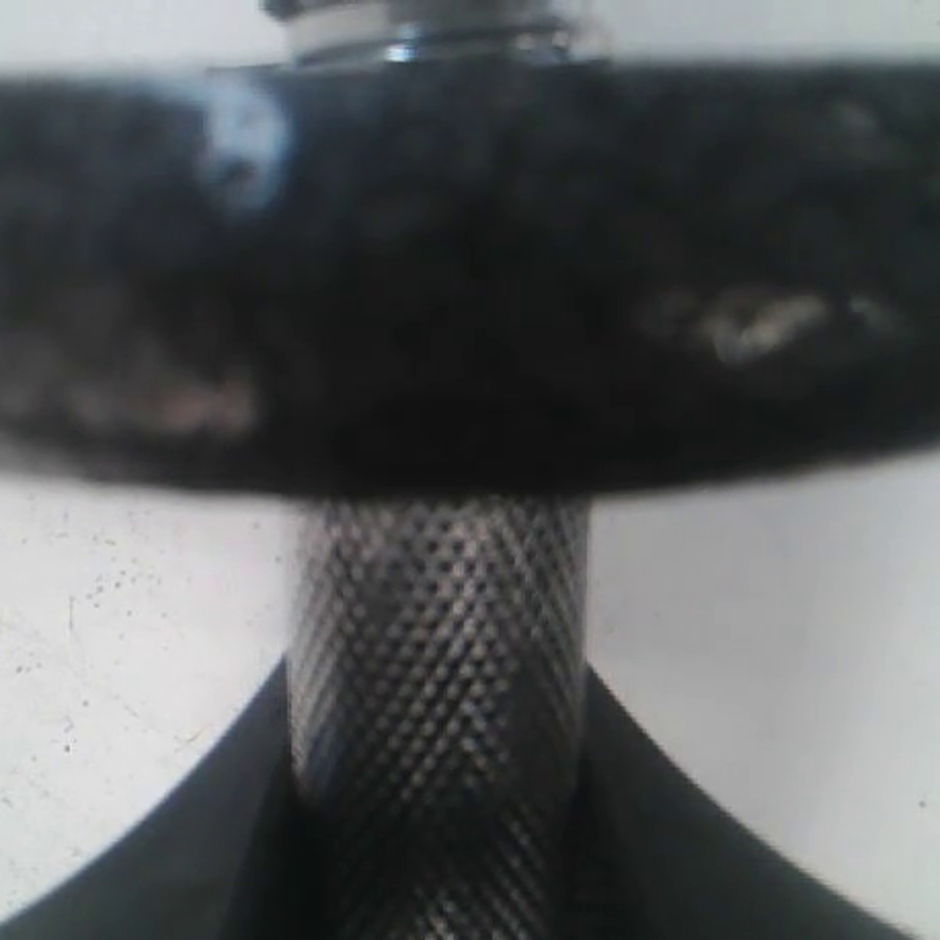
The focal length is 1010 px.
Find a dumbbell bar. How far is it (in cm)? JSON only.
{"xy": [440, 678], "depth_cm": 8.3}
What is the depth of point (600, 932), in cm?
7.5
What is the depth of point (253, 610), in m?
0.152
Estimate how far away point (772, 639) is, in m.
0.151
